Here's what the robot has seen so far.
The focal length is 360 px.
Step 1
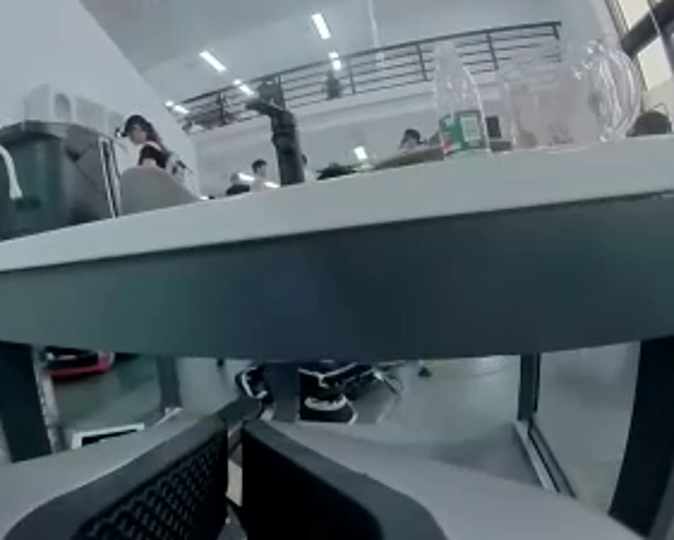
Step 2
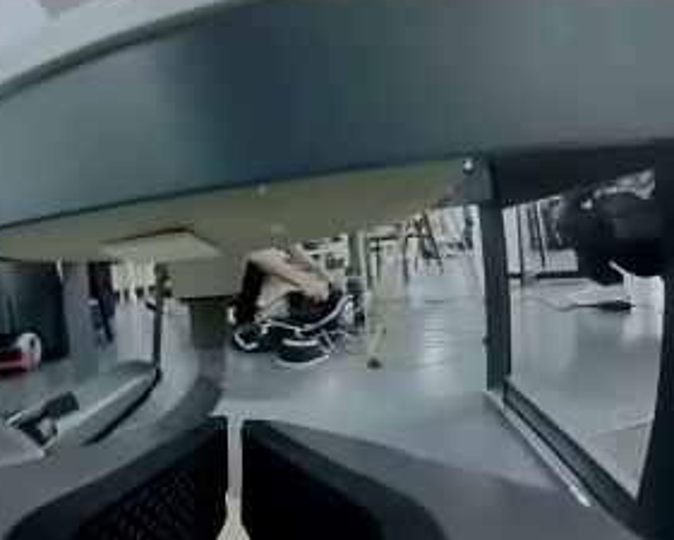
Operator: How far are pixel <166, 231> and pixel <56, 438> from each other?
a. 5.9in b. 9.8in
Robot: a
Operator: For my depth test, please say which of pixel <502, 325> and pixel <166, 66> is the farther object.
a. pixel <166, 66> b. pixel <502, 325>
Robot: b
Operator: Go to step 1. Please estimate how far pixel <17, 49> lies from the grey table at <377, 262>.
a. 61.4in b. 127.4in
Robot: b
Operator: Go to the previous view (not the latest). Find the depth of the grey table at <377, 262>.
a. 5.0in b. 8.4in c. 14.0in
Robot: b
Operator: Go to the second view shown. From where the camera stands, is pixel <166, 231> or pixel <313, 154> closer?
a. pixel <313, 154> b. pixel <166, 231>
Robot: a
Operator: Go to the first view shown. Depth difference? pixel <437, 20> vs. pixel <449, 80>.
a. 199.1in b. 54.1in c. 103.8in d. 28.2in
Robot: a
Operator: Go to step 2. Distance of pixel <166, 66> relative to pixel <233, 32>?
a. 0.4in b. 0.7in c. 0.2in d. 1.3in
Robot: d
